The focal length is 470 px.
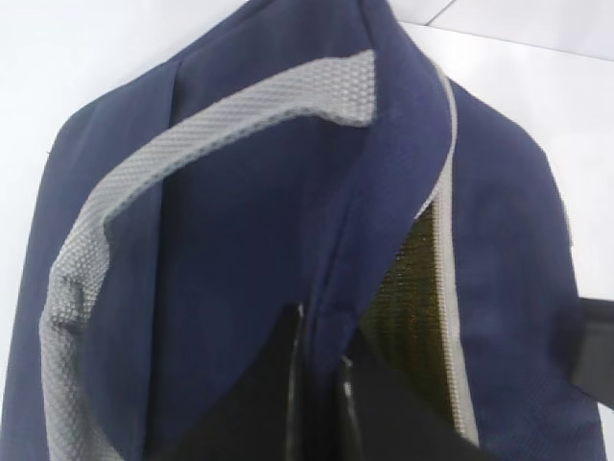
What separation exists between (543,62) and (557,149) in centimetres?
11.1

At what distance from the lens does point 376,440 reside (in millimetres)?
65

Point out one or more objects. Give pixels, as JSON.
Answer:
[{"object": "lunch bag", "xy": [241, 241]}]

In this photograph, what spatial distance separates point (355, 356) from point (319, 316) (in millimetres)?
10

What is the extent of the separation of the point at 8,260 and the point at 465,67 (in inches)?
17.75

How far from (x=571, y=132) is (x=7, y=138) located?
561mm

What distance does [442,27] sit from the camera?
503 millimetres

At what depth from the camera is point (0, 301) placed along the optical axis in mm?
274

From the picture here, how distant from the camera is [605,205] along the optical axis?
1.810 feet

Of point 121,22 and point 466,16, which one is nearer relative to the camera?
point 121,22

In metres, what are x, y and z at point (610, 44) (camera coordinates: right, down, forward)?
(0.371, -0.208, 0.581)

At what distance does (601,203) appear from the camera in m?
0.548

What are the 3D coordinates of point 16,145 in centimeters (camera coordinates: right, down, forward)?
(-18.1, -4.3, 29.8)

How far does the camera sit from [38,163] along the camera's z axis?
0.987 ft

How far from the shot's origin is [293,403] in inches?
2.96

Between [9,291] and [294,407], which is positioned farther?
[9,291]

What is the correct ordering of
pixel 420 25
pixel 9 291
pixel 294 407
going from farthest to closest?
pixel 420 25, pixel 9 291, pixel 294 407

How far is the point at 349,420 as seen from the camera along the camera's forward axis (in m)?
0.071
